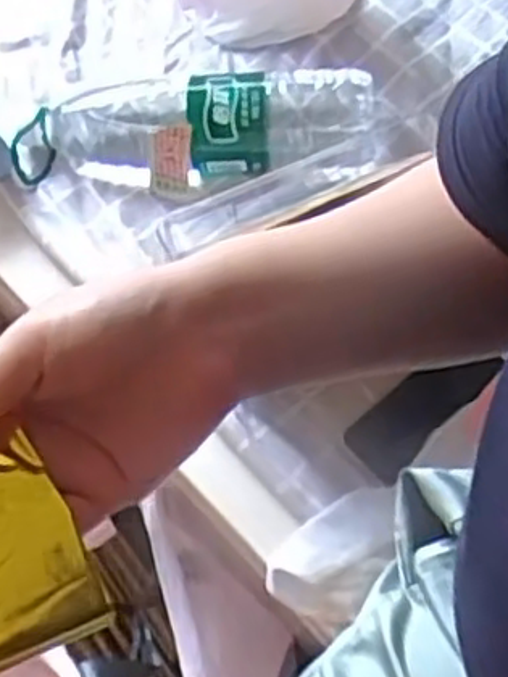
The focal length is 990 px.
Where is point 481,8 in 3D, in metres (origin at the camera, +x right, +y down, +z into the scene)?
(0.226, -0.328, 0.959)

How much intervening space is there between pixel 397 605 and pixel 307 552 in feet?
0.340

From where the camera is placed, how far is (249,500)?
2.366ft

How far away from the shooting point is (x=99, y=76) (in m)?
0.939

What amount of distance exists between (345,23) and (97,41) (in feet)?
0.815

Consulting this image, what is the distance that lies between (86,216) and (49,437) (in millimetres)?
529

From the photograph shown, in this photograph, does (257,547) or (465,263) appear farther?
(257,547)

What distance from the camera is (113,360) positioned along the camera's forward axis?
36.3 cm

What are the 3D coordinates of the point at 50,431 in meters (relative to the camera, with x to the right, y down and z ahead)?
(-0.073, 0.033, 0.363)

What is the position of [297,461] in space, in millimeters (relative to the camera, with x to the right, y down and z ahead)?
(31, 87, 731)

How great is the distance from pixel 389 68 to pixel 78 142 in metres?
0.307

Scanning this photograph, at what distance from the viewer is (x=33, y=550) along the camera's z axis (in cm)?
34.4

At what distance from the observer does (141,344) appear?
14.38 inches

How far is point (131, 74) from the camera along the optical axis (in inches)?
36.95

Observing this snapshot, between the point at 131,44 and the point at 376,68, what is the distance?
0.243 meters

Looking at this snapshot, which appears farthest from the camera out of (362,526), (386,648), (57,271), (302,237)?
(57,271)

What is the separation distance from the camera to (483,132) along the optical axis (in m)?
0.379

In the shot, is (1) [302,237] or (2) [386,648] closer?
(1) [302,237]

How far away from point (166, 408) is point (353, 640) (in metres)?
0.292

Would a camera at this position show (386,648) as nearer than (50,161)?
Yes

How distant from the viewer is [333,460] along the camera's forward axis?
0.740 m

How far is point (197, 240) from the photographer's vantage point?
32.63 inches

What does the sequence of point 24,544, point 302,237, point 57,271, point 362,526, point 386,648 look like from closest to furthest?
point 24,544 → point 302,237 → point 386,648 → point 362,526 → point 57,271
